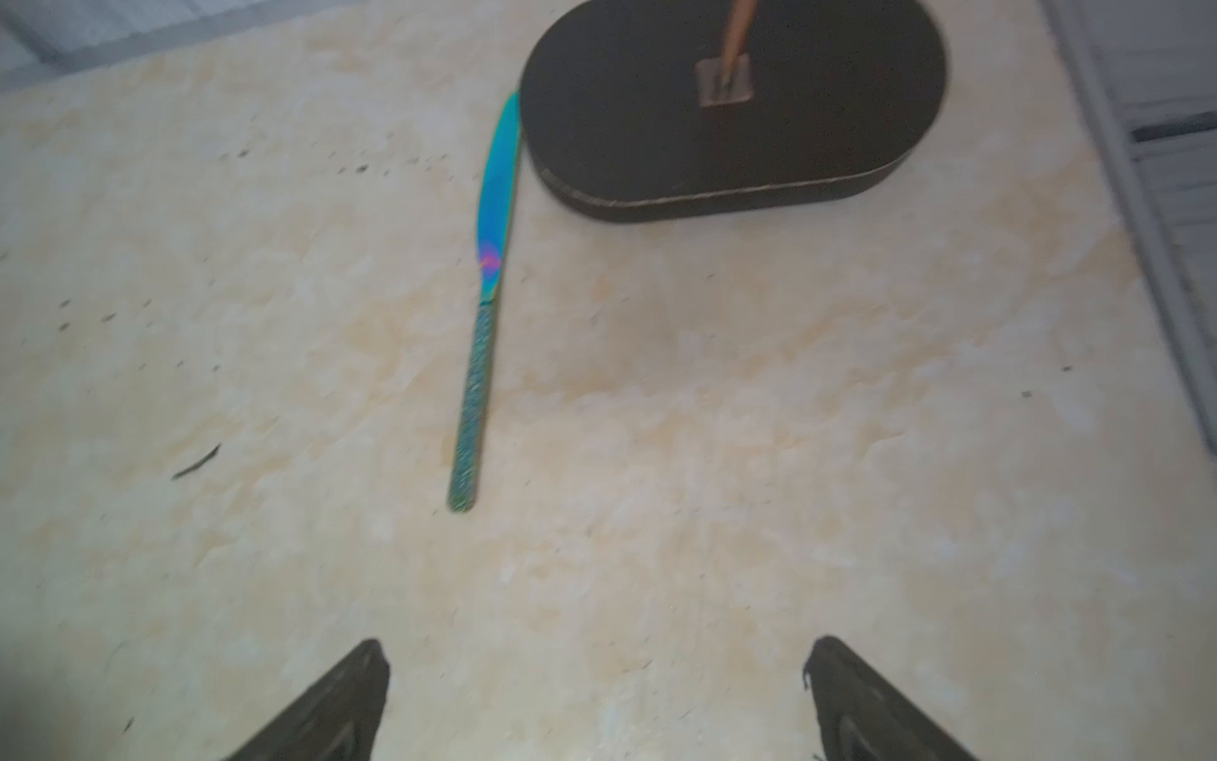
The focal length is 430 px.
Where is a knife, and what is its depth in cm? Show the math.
Location: (501, 165)
Endpoints: (458, 512), (508, 98)
Span in the image = sqrt((508 - 458)^2 + (512 - 98)^2) = 417 px
Physical span: about 21.7 cm
Depth = focal length * physical span / span in the image = 430 * 21.7 / 417 = 22.4 cm
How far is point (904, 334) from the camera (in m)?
0.21
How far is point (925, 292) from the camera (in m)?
0.21
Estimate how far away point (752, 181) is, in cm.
20.8
